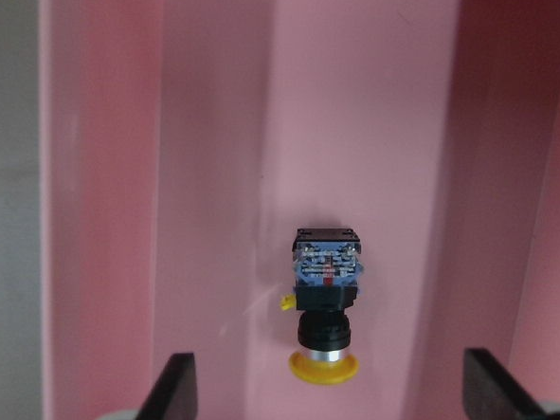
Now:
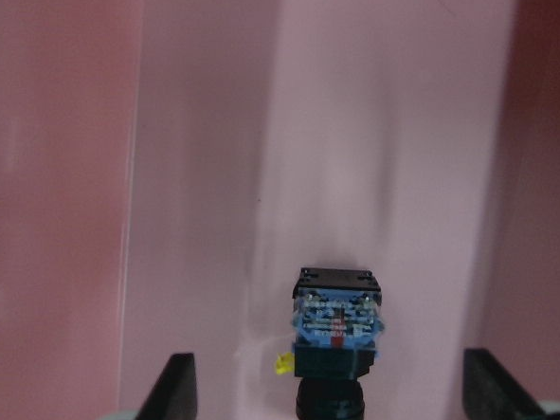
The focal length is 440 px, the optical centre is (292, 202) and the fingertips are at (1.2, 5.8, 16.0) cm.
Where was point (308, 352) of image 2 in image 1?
[306, 291]
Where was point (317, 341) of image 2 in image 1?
[313, 282]
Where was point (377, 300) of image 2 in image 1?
[357, 248]
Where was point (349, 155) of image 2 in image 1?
[332, 137]
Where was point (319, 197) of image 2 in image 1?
[310, 172]
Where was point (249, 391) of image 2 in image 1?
[259, 330]
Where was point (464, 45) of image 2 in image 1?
[419, 48]
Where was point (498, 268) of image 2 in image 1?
[453, 222]
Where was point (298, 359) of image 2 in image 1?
[299, 297]
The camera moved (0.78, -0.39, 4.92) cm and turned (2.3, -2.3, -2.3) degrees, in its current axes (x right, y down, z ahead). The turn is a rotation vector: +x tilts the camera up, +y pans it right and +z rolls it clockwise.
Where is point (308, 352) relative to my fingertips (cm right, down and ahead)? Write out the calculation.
Same point in image 1: (306, 291)
Lens distortion: small
Without the rotation = (306, 291) rotated by (-2.3, 2.3, 2.3) degrees = (320, 311)
Parallax in y = 311 - 352 = -41 px
Pixels from centre = 311 - 202 = 109 px
Depth = (focal length * move down - pixels from centre * move ahead) / parallax = (440 * (-0.39) - 109 * 4.92) / (-41) = (-171.6 - 536.28) / (-41) = -707.88 / (-41) = 17.3 cm
Right of the camera = (x - centre x) * depth / focal length = (308 - 292) * 17.3 / 440 = 0.6 cm
Down from the camera = (y - centre y) * depth / focal length = (352 - 202) * 17.3 / 440 = 5.9 cm
From the fingertips = (right, down, depth) - fingertips = (0.6, 5.9, 17.3) - (1.2, 5.8, 16.0) = (-0.6, 0.1, 1.3) cm
If I closed now, would that point be between the fingertips? maybe
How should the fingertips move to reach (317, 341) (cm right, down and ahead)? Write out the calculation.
Same point in image 1: (313, 282)
Lens distortion: small
Without the rotation = (313, 282) rotated by (-2.3, 2.3, 2.3) degrees = (327, 302)
Parallax in y = 302 - 341 = -39 px
Pixels from centre = 302 - 202 = 100 px
Depth = (focal length * move down - pixels from centre * move ahead) / parallax = (440 * (-0.39) - 100 * 4.92) / (-39) = (-171.6 - 492) / (-39) = -663.6 / (-39) = 17.0 cm
Right of the camera = (x - centre x) * depth / focal length = (317 - 292) * 17.0 / 440 = 1.0 cm
Down from the camera = (y - centre y) * depth / focal length = (341 - 202) * 17.0 / 440 = 5.4 cm
From the fingertips = (right, down, depth) - fingertips = (1.0, 5.4, 17.0) - (1.2, 5.8, 16.0) = (-0.2, -0.4, 1.0) cm
If I closed now, would that point be between the fingertips? maybe
